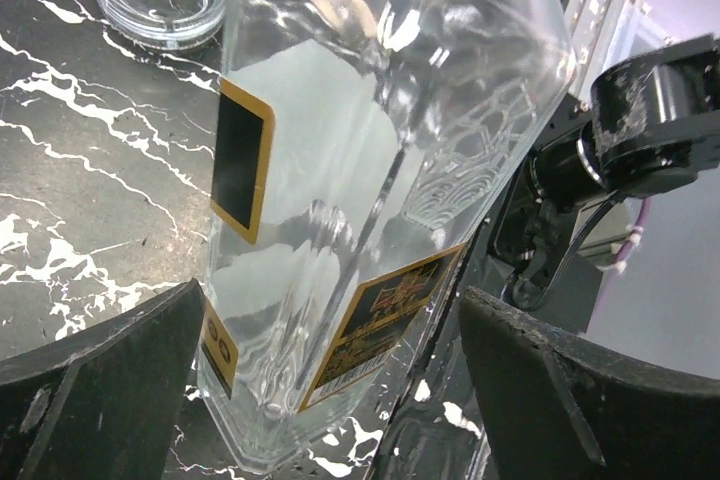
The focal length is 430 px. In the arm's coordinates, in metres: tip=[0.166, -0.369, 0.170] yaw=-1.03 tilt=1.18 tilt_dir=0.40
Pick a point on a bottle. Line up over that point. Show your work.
Bottle: at (393, 95)
Where the gripper would land: (327, 295)
Gap right in the image ≈ -0.013 m, after correcting for the viewing angle (in raw pixels, the point is right of the landing spot)
Gap up in the image ≈ 0.023 m
Image right, in the arm's axes = (cos(yaw), sin(yaw)) = (cos(-1.03), sin(-1.03)) = (0.515, -0.857)
Image up, in the arm's axes = (-sin(yaw), cos(yaw)) = (0.857, 0.515)
Move = gap right × image right + gap up × image up = -0.013 × (0.515, -0.857) + 0.023 × (0.857, 0.515) = (0.013, 0.023) m
Goal = tip + move = (0.166, -0.369) + (0.013, 0.023) = (0.179, -0.346) m
Length of the move = √(0.013² + 0.023²) = 0.026 m
Lined up before the move (within 0.02 m)? 0.026 ≥ 0.02, so no
